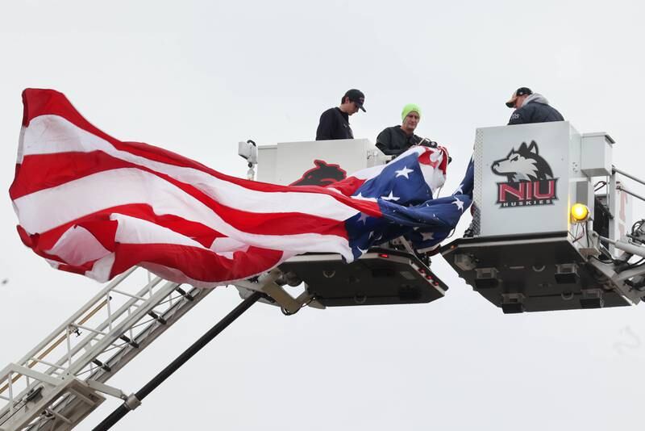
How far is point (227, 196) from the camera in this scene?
3194cm

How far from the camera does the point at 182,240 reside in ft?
99.8

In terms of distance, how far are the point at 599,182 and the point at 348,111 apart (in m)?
4.44

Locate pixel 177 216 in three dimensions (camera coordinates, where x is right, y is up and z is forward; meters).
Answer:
(-2.11, -0.02, 31.20)

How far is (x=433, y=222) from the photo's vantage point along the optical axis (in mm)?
33438

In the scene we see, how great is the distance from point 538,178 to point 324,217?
134 inches

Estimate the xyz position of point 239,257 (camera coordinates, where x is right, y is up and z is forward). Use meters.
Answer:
(-1.23, -0.61, 31.64)

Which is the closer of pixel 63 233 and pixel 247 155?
pixel 63 233

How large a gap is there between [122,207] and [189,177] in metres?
1.56

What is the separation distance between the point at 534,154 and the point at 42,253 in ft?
27.4

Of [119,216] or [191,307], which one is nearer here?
[119,216]

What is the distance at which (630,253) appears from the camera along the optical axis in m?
33.4

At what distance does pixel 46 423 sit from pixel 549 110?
9.92 metres

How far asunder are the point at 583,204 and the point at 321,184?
447 cm

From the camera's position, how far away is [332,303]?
3600cm

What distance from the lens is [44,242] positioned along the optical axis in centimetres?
2905

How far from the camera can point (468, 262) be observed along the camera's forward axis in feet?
112

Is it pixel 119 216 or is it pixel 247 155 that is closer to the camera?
pixel 119 216

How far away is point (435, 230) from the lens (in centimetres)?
3391

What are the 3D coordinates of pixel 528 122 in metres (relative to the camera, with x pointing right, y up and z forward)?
(3.23, 1.46, 33.62)

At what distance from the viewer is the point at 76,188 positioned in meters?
29.8
